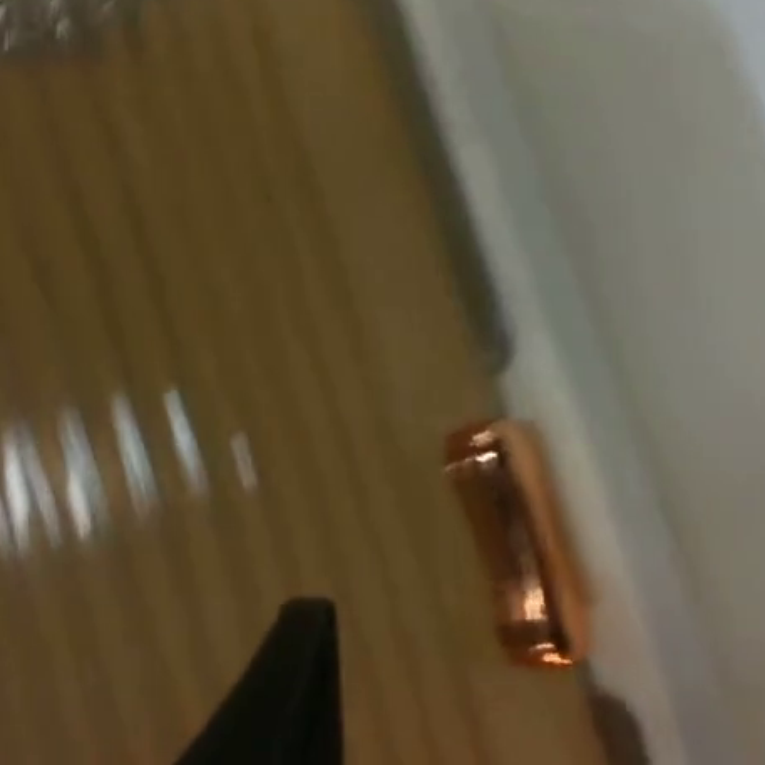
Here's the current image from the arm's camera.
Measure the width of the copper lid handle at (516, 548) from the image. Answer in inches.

~0.6 inches

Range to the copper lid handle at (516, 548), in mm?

~174 millimeters

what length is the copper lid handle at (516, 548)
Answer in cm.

~4.3 centimeters

